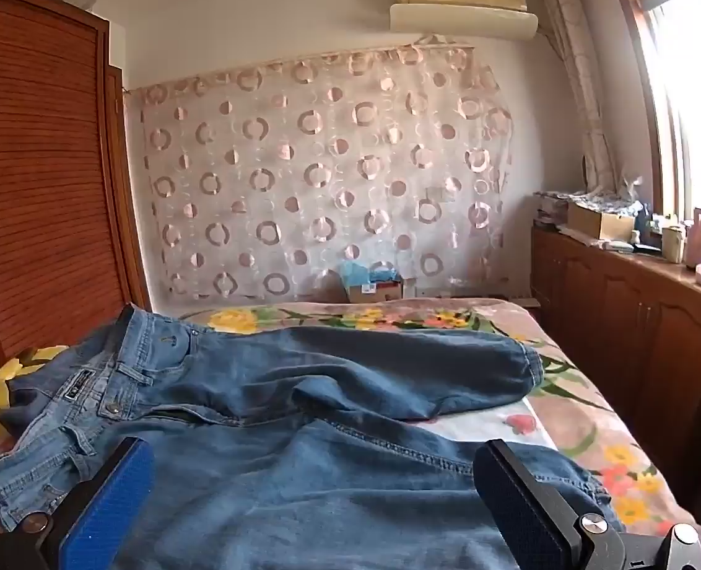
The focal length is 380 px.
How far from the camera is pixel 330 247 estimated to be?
7.110 ft

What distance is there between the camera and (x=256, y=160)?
2.10m

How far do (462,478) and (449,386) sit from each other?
0.12 meters

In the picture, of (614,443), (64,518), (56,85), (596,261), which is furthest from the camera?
(596,261)

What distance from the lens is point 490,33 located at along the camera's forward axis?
1855 mm

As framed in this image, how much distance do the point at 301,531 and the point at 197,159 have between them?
2318 mm

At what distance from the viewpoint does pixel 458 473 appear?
0.20 meters

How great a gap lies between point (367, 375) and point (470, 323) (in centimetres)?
106.3

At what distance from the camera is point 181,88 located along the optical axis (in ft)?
6.73

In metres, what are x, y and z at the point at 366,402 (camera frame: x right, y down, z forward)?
(0.012, 0.084, 0.275)

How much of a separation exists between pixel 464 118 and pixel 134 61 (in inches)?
83.51

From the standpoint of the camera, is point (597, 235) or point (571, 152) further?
point (571, 152)

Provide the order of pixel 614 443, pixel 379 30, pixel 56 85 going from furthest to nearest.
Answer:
pixel 379 30
pixel 56 85
pixel 614 443

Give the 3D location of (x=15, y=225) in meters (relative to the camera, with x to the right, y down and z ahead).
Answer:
(-0.966, -0.220, 0.831)

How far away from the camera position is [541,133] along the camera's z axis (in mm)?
1928

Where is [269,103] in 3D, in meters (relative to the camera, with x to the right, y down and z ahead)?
(-0.430, -1.045, 2.038)

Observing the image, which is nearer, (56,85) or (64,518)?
(64,518)

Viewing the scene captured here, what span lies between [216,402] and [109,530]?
9.02 inches

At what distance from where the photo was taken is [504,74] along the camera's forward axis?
1.88m

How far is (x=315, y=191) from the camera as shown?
2117 millimetres

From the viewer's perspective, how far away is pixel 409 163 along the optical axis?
2.04 m

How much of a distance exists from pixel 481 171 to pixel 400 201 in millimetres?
484

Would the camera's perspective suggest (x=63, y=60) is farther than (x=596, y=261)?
No
